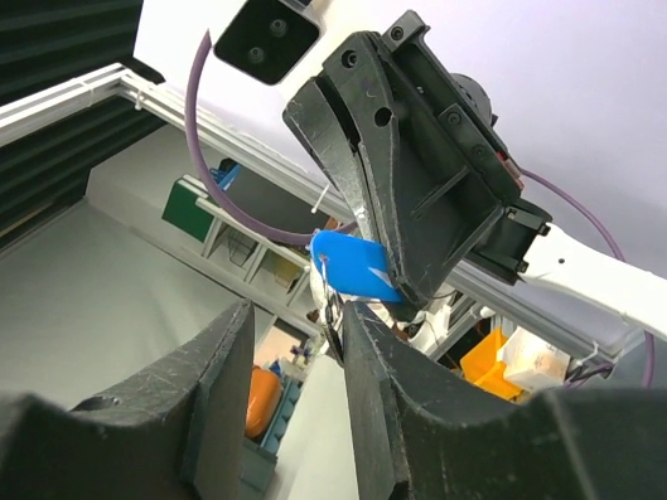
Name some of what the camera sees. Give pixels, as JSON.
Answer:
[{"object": "keyring", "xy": [356, 266]}, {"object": "hanging key", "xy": [334, 316]}]

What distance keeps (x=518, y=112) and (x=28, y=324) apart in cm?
310.0

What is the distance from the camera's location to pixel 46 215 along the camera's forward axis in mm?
3364

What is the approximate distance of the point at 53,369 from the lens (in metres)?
2.77

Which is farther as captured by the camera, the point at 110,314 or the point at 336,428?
the point at 110,314

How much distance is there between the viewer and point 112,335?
9.947 ft

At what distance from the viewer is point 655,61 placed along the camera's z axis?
1.996 feet

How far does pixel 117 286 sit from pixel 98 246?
0.38 metres

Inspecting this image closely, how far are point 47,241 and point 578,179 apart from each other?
11.410 ft

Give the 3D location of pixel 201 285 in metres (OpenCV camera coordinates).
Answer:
(-0.953, 0.254, 3.534)

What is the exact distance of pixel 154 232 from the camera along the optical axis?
354.6cm

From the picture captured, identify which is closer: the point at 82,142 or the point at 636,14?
the point at 636,14

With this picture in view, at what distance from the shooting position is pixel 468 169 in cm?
21.8

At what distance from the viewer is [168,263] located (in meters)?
3.56

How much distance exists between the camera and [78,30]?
8.620ft

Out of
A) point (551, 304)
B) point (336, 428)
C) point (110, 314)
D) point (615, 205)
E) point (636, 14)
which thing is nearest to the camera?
point (636, 14)

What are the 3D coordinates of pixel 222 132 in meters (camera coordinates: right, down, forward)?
(-0.176, -0.186, 0.777)

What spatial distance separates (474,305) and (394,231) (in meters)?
1.30
